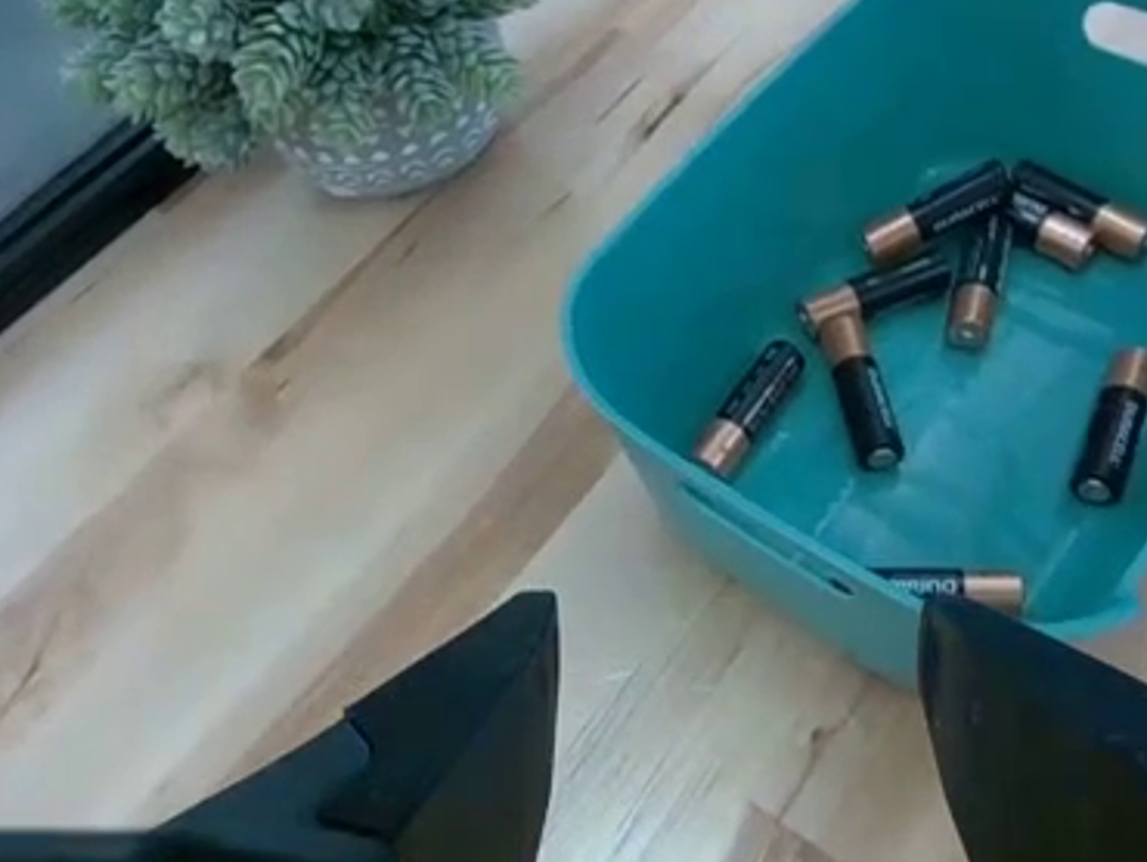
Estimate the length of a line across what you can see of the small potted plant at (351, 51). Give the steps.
True size ≈ 12.8 cm
Opposite edges: (79, 51), (503, 51)
Apparent size = 503 - 79 = 424 px
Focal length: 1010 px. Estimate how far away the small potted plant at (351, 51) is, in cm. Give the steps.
Distance from the camera = focal length · true size / apparent size = 1010 · 12.8 / 424 = 30.5 cm
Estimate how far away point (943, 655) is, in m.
0.097
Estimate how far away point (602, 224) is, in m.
0.364
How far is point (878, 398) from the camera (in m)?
0.294
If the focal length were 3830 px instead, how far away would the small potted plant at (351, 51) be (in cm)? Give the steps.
Distance from the camera = focal length · true size / apparent size = 3830 · 12.8 / 424 = 115.6 cm
